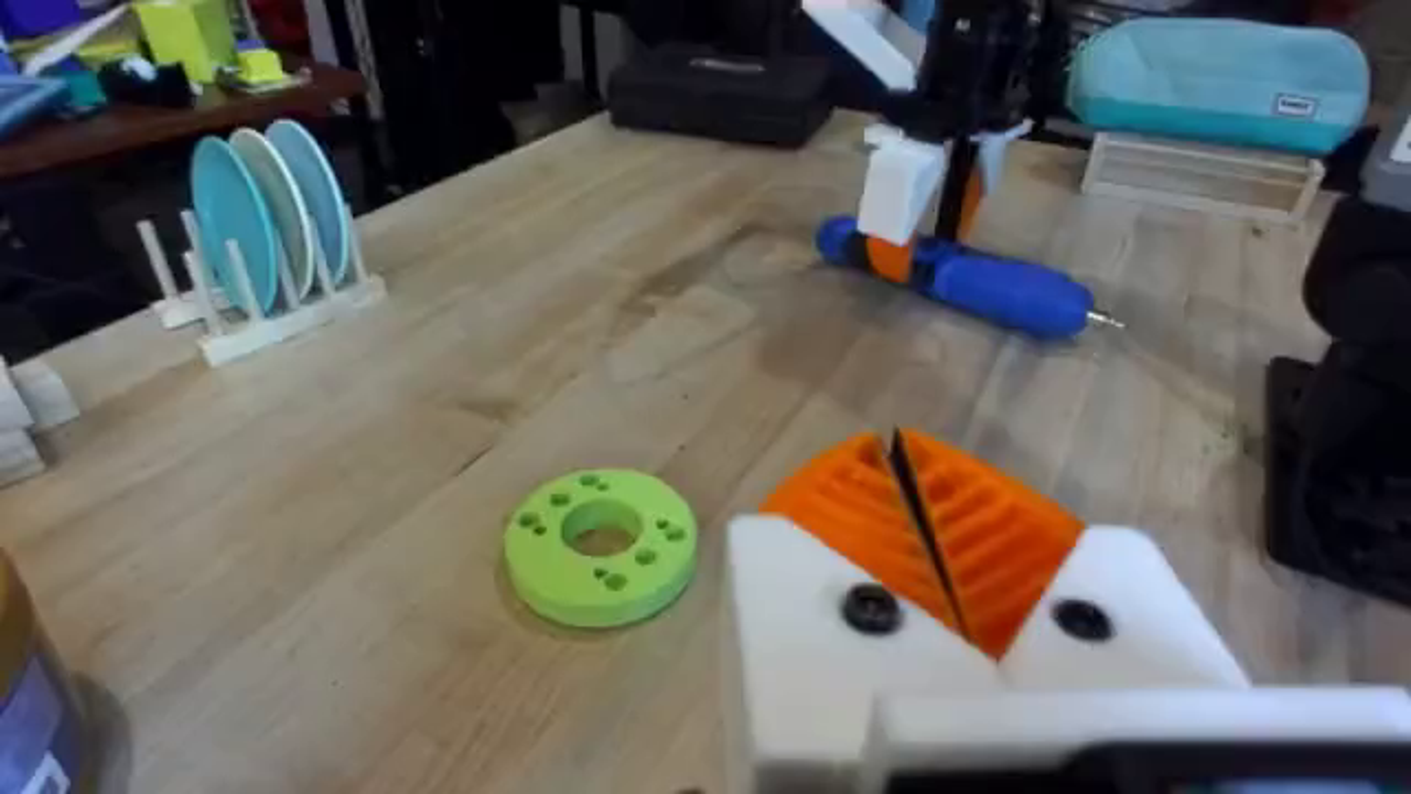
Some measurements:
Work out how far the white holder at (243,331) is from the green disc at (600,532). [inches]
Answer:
11.7
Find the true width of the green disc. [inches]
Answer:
3.4
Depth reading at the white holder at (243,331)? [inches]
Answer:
20.4
